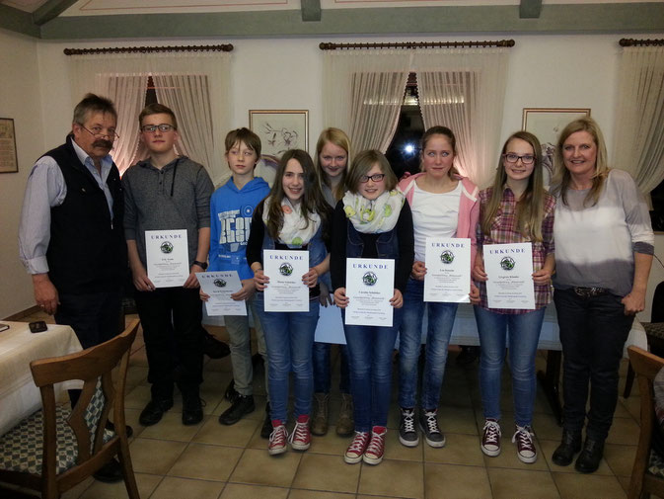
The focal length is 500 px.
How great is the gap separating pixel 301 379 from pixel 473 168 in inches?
127

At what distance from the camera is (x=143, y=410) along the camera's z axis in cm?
280

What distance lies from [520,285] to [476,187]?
482 millimetres

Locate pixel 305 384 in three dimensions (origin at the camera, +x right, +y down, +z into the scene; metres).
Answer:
(-0.13, 0.64, 2.37)

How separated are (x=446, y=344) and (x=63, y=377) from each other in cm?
163

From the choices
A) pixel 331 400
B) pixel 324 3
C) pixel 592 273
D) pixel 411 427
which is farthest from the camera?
pixel 324 3

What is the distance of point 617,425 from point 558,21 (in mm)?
3477

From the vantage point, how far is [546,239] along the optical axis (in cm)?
219

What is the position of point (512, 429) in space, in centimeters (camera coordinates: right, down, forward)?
(98, 97, 270)

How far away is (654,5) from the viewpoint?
14.2 ft

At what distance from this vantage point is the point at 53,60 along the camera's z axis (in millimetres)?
5199

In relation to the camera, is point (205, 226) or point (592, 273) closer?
point (592, 273)

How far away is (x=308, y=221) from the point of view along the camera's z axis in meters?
2.21

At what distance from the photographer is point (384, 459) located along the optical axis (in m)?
2.40

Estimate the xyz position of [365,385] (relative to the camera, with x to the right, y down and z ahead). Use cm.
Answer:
(15, 62, 228)

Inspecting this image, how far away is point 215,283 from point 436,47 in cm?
343

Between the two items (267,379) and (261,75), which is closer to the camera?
(267,379)

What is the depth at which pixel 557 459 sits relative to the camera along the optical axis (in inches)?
93.0

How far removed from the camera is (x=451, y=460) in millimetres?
2406

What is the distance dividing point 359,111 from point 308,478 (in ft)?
11.7

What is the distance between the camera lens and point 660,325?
122 inches

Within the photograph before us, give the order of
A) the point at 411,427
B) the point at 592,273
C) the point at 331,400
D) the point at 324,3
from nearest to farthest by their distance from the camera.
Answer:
the point at 592,273 < the point at 411,427 < the point at 331,400 < the point at 324,3

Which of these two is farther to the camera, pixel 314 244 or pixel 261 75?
pixel 261 75
